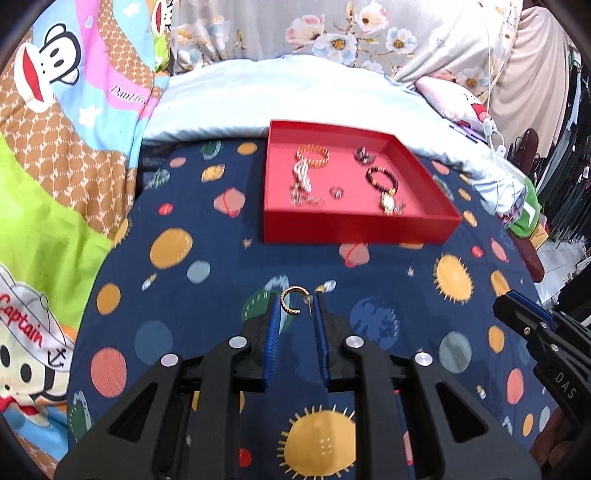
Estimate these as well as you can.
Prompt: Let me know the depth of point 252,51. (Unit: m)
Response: Around 0.805 m

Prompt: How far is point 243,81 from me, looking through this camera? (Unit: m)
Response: Around 0.606 m

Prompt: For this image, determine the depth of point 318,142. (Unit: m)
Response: Around 0.392 m

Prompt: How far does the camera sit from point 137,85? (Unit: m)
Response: Around 0.371 m

